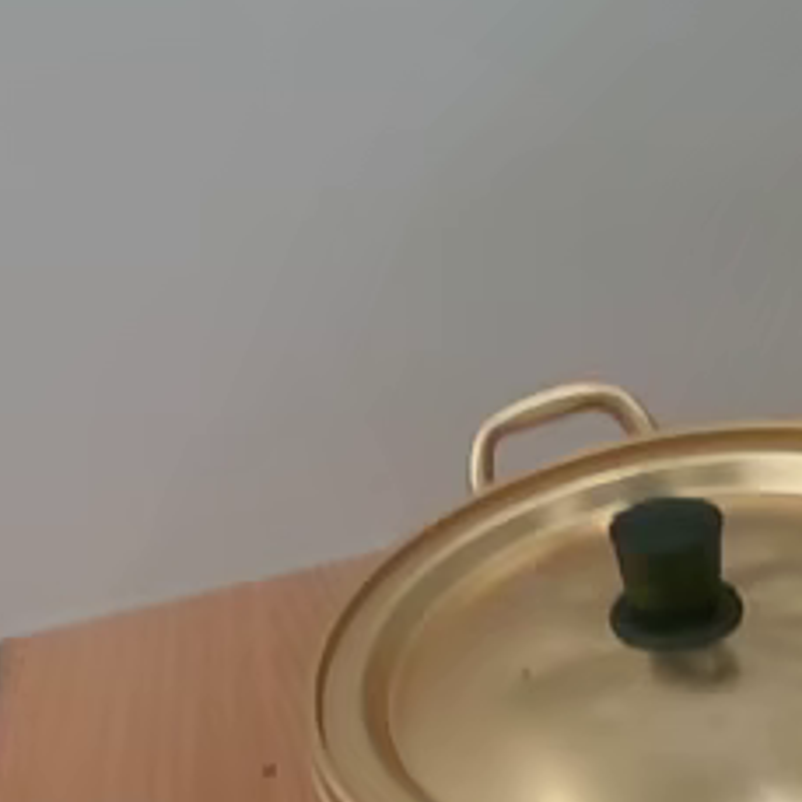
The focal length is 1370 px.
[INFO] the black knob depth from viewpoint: 28.7 centimetres
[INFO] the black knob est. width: 2.1 centimetres
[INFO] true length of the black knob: 3.2 centimetres
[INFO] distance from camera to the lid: 28.0 centimetres
